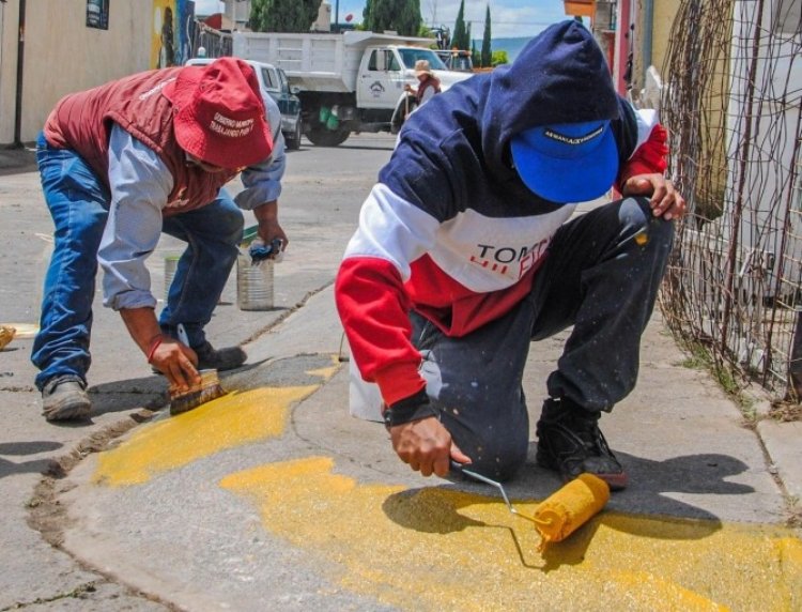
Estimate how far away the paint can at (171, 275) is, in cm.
626.2
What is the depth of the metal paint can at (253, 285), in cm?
644.5
